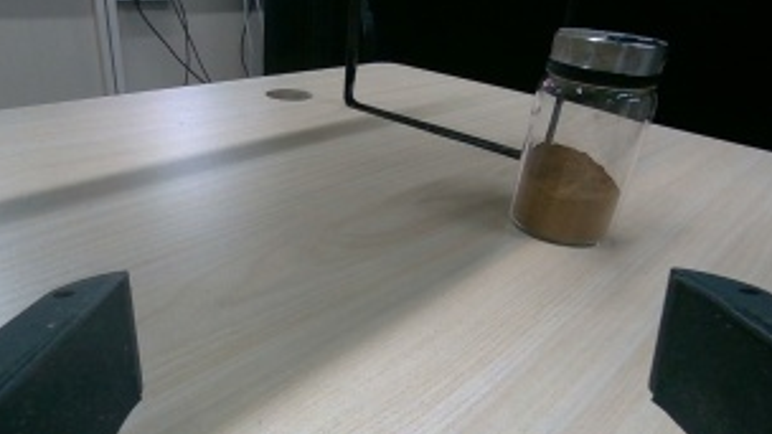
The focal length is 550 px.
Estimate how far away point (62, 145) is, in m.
0.389
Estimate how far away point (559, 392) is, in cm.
20.1
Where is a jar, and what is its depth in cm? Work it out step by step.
Position in the image: (595, 102)
Opposite edges: (560, 241), (612, 34)
Apparent size = √((612 − 560)² + (241 − 34)²) = 213 px
Actual size ≈ 10.7 cm
Distance from the camera = focal length × actual size ÷ apparent size = 550 × 10.7 ÷ 213 = 27.6 cm
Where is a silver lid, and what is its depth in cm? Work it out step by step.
Position in the image: (587, 49)
Opposite edges: (555, 44), (663, 59)
Apparent size = √((663 − 555)² + (59 − 44)²) = 109 px
Actual size ≈ 5.0 cm
Distance from the camera = focal length × actual size ÷ apparent size = 550 × 5.0 ÷ 109 = 25.2 cm
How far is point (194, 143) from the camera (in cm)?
41.2
